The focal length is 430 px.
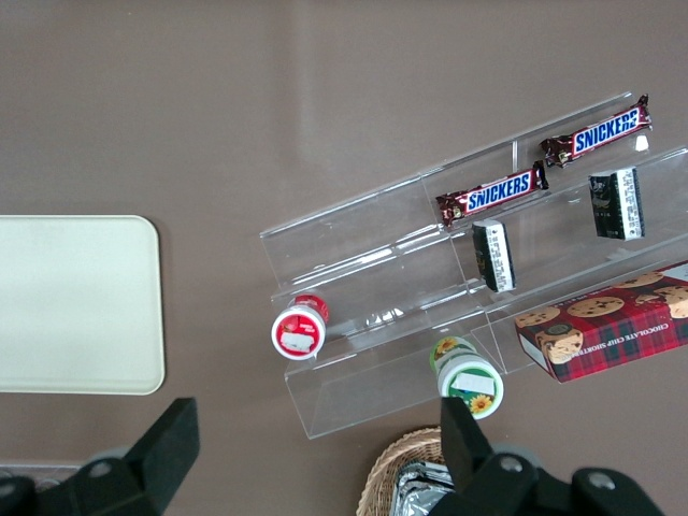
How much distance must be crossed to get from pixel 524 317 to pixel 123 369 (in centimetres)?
54.5

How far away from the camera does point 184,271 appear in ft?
1.947

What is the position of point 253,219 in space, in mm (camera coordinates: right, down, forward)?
(-133, -48, 580)

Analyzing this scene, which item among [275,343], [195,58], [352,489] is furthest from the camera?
[352,489]

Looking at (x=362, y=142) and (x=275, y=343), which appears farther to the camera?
(x=362, y=142)

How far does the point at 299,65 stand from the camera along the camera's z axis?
55.5 centimetres

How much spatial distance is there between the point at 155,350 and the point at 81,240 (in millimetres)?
185

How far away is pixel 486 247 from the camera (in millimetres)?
441

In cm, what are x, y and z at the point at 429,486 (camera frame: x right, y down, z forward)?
(9.9, 29.1, 53.9)

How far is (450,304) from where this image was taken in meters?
0.581

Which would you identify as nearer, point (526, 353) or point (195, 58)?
point (526, 353)

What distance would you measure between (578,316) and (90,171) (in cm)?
61.8

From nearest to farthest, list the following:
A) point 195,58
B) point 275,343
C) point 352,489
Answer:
point 275,343 → point 195,58 → point 352,489

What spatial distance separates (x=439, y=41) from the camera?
0.545 metres

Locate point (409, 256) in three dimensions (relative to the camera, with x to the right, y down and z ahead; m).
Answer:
(0.079, 0.002, 0.580)

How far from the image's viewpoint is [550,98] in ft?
1.801

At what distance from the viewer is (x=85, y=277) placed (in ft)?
1.979

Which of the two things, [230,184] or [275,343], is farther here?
[230,184]

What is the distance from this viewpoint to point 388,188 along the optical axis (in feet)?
1.858

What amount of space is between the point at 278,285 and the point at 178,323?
6.05 inches

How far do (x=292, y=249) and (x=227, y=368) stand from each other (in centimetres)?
19.6

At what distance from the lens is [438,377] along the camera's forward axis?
0.377 meters

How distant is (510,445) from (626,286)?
0.986 ft
